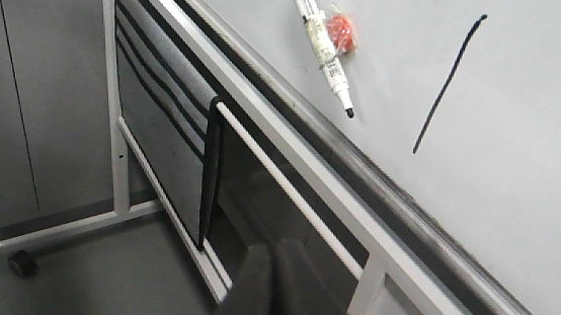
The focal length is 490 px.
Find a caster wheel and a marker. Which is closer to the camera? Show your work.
Caster wheel: at (22, 264), depth: about 128.7 cm
Marker: at (312, 16), depth: about 39.0 cm
Depths: 39.0 < 128.7
Closer to the camera: marker
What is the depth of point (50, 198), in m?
1.27
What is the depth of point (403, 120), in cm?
35.2
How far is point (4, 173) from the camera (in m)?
1.16
